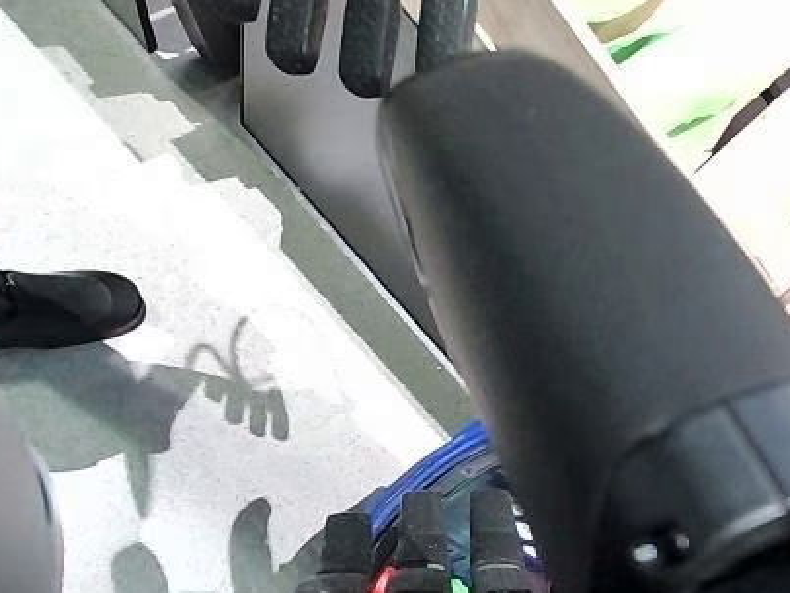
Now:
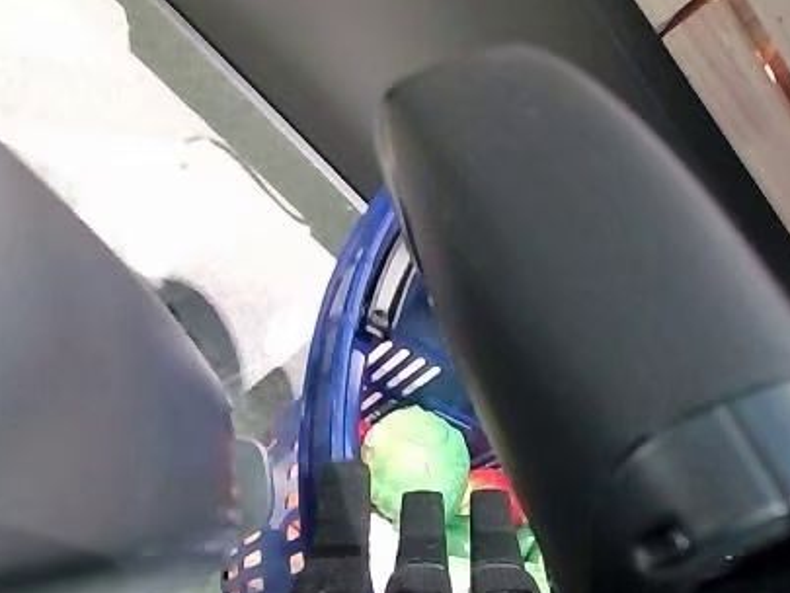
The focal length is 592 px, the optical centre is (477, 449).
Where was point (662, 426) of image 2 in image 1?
on the gripper
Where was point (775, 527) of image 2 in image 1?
on the gripper
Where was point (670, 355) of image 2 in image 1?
on the gripper
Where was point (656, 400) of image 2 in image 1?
on the gripper
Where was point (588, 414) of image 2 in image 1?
on the gripper
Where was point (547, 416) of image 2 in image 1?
on the gripper
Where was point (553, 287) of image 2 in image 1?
on the gripper
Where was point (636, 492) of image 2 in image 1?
on the gripper
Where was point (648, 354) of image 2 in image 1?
on the gripper
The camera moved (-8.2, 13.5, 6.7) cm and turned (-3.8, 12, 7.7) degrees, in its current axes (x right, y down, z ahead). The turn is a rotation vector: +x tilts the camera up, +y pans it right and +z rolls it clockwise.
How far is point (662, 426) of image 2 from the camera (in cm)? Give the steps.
In image 1: it moves with the camera, so can't triangulate
Depth by eye ≈ 5.4 cm
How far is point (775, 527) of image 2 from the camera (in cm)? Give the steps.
In image 1: it moves with the camera, so can't triangulate
Depth by eye ≈ 5.0 cm
